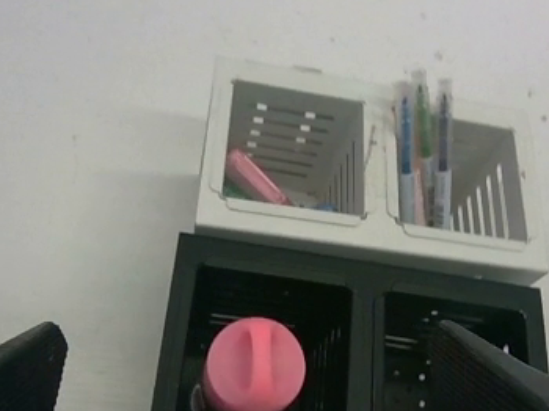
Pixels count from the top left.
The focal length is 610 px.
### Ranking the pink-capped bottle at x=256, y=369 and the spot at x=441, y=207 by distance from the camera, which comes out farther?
The spot at x=441, y=207, by depth.

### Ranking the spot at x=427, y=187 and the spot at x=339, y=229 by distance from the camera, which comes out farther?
The spot at x=427, y=187, by depth.

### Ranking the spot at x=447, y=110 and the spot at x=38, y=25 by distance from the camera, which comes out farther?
The spot at x=38, y=25, by depth.

